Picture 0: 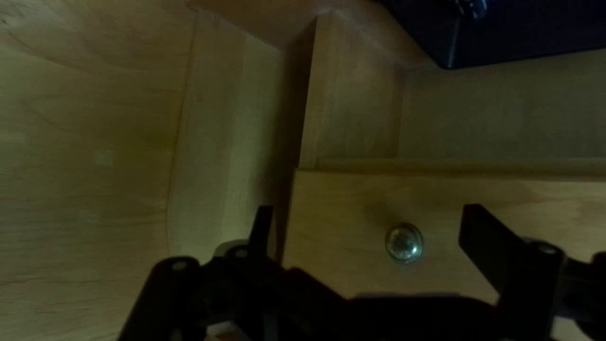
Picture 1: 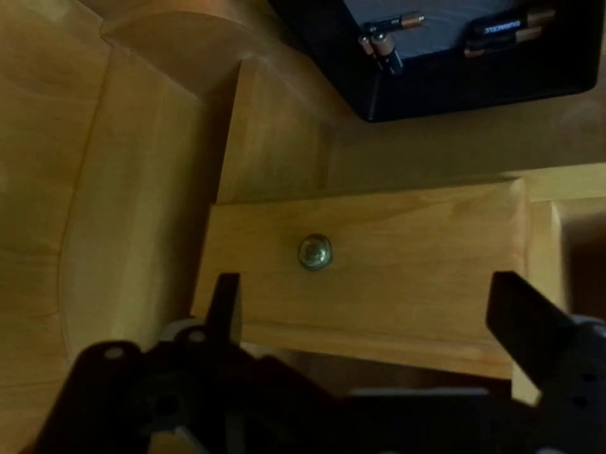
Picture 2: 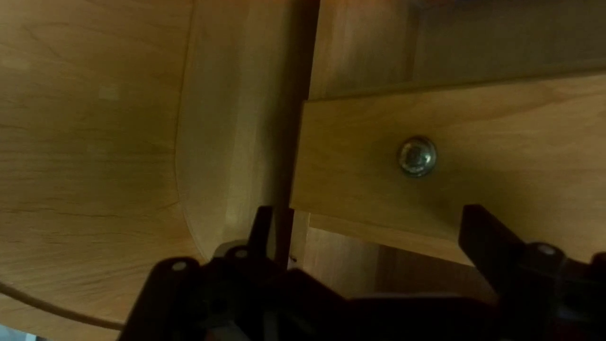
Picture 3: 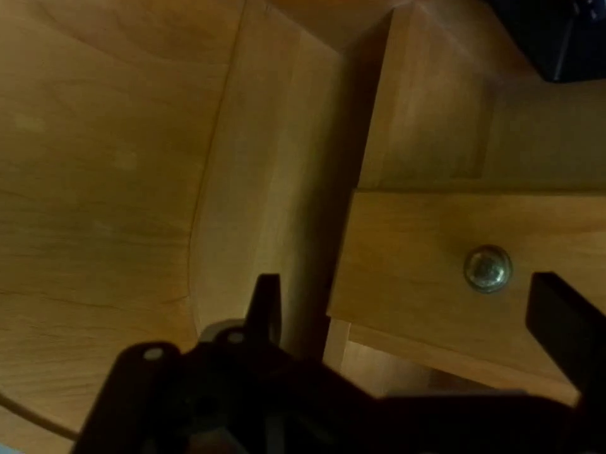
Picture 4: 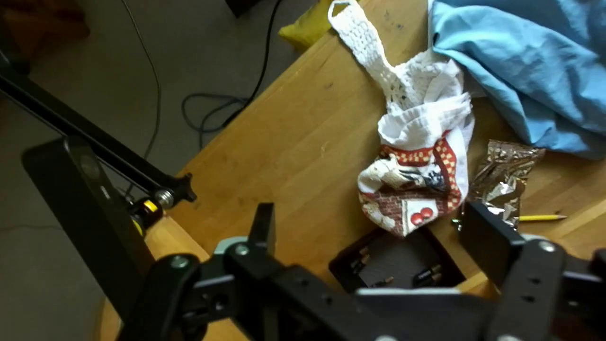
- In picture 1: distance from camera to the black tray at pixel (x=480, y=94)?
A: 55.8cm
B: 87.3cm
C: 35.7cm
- C: 35.7cm
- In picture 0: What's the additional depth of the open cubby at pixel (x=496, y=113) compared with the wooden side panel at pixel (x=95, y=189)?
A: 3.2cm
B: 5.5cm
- B: 5.5cm
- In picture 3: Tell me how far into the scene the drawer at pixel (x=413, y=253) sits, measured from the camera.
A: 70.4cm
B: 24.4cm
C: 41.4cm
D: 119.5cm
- B: 24.4cm
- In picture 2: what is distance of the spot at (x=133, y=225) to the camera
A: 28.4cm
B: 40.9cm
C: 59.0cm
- A: 28.4cm
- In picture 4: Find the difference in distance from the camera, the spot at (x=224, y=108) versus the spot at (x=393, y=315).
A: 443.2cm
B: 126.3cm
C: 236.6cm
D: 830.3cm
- B: 126.3cm
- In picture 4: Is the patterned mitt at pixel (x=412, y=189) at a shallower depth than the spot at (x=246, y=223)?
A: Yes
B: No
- A: Yes
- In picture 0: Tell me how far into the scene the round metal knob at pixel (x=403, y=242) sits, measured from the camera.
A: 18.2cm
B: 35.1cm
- A: 18.2cm
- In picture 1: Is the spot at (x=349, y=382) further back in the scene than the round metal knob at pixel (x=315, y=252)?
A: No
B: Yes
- B: Yes
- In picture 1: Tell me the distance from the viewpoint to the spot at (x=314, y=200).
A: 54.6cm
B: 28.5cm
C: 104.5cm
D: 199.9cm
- B: 28.5cm
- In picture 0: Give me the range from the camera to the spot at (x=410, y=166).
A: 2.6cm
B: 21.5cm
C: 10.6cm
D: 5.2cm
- B: 21.5cm
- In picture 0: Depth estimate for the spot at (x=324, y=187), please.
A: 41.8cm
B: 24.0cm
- B: 24.0cm
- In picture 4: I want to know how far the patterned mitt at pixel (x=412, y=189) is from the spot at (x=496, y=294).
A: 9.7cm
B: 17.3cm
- B: 17.3cm
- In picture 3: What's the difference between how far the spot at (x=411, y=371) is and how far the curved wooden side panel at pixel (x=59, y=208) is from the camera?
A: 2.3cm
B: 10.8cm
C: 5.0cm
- C: 5.0cm
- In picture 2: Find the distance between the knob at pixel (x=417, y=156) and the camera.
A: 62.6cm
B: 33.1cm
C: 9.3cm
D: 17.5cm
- D: 17.5cm
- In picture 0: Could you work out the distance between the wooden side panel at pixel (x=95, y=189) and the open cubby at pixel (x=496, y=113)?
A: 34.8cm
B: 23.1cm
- A: 34.8cm
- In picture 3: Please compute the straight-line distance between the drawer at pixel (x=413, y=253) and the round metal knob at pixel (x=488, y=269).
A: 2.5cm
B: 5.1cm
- B: 5.1cm
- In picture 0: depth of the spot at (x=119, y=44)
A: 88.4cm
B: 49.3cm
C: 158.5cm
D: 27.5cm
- D: 27.5cm
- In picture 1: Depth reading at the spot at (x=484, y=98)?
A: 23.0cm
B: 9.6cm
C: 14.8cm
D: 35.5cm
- D: 35.5cm
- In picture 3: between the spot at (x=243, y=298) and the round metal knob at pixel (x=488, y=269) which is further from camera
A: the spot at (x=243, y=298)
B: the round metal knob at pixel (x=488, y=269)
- A: the spot at (x=243, y=298)
